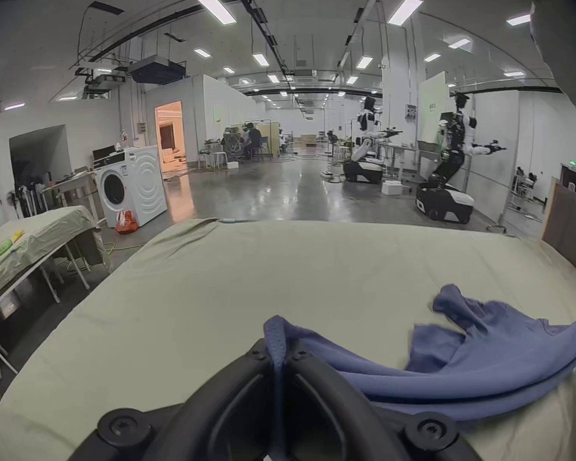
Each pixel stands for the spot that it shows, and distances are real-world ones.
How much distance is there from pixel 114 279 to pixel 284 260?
0.488 meters

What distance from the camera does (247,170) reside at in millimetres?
5185

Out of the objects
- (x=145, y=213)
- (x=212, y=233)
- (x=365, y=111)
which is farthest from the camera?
(x=365, y=111)

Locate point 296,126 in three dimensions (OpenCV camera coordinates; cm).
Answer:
(34.2, -372.5, 719.8)

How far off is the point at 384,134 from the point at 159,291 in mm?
3994

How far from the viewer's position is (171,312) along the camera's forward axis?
37.2cm

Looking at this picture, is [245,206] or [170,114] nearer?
[245,206]

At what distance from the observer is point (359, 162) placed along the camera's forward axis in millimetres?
3647

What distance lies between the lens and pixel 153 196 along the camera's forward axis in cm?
221.6

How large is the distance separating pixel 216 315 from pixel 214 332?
0.044m

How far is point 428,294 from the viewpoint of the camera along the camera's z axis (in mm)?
412

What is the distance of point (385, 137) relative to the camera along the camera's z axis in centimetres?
330.6

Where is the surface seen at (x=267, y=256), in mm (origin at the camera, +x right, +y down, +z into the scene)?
(-54, 70, 578)

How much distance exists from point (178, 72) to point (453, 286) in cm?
782.7

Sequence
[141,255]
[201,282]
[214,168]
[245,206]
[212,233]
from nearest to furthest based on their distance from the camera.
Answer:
[201,282] → [141,255] → [212,233] → [245,206] → [214,168]

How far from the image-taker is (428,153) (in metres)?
2.995

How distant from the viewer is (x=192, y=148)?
6.433m

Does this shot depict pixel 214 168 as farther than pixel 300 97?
No

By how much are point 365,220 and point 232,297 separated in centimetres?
195.9

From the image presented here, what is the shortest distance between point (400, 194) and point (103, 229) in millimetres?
4179

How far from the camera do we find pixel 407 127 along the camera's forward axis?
4.877 m

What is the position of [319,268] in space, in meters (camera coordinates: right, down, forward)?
(0.079, 0.092, 0.523)

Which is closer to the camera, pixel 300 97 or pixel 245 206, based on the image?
pixel 245 206
